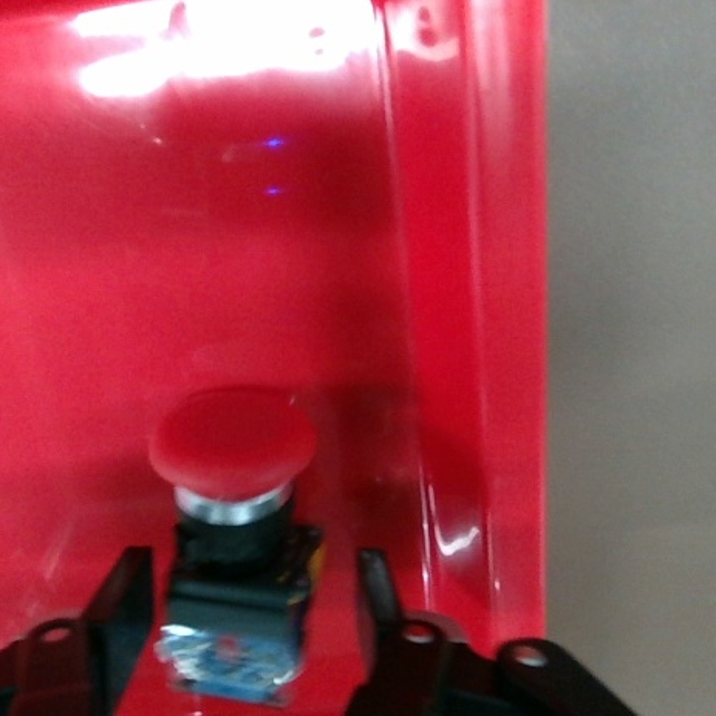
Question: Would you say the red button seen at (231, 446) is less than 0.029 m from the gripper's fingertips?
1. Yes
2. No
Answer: 2.

